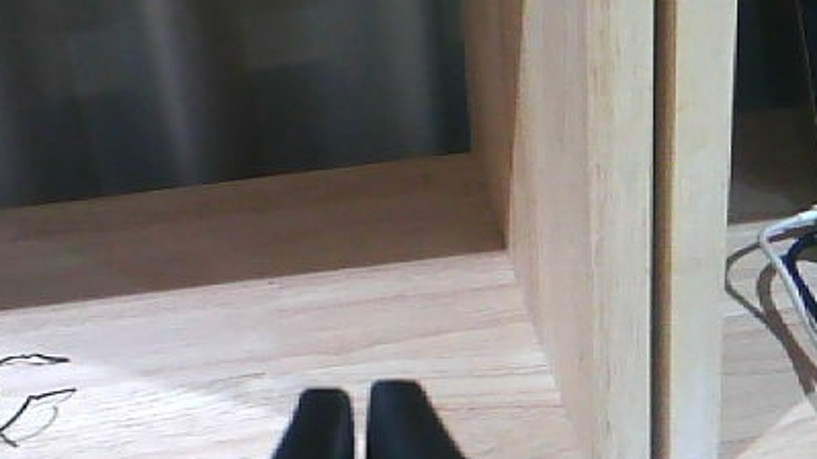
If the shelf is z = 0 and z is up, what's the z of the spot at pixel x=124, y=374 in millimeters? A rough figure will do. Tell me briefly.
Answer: It's 0 millimetres up.
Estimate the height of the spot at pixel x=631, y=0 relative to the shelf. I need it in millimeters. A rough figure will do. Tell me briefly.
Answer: Its height is 168 millimetres.
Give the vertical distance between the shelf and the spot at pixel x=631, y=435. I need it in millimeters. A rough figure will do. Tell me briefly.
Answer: It's 26 millimetres up.
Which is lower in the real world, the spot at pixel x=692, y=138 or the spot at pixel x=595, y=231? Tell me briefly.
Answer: The spot at pixel x=595, y=231 is lower.
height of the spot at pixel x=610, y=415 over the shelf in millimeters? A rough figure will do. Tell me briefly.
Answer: It's 36 millimetres up.
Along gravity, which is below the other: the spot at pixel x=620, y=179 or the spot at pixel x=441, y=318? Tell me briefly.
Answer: The spot at pixel x=441, y=318 is lower.
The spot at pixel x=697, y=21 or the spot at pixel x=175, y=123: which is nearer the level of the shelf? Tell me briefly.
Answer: The spot at pixel x=175, y=123 is lower.
